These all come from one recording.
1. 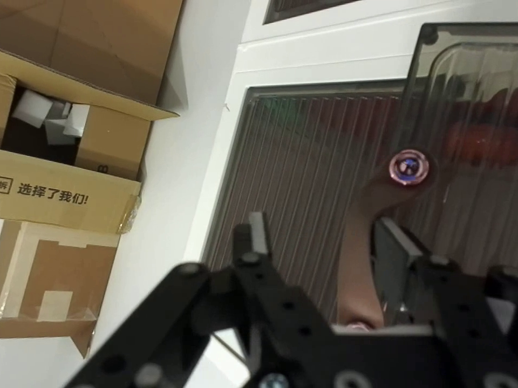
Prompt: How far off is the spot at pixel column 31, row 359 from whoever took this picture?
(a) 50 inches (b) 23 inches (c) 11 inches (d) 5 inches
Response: a

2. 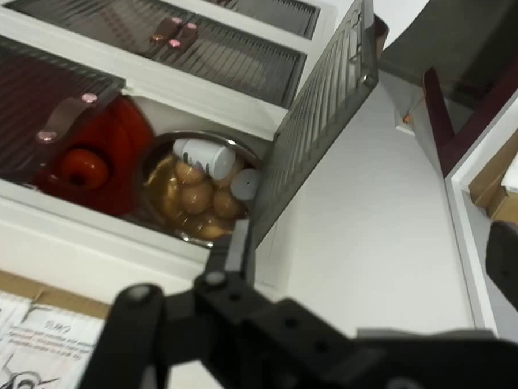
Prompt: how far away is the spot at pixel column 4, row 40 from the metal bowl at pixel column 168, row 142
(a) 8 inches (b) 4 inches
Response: a

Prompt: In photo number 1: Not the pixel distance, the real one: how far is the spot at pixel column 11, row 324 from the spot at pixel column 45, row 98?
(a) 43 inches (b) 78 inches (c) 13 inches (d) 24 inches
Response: d

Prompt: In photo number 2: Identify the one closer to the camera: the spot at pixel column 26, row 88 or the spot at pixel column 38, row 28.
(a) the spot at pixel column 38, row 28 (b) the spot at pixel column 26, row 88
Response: b

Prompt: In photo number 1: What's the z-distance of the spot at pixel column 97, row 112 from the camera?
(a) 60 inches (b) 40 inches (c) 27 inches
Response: b

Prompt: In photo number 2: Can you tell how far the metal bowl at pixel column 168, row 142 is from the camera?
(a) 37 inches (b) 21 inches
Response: b

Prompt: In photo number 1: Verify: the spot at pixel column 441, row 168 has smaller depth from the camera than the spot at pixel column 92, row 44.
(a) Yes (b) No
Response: a

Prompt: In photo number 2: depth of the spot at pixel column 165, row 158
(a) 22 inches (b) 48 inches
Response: a

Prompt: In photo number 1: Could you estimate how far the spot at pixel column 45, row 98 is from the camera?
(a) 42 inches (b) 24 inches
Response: a

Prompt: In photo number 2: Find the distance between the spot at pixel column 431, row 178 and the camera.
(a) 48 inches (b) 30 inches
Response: a

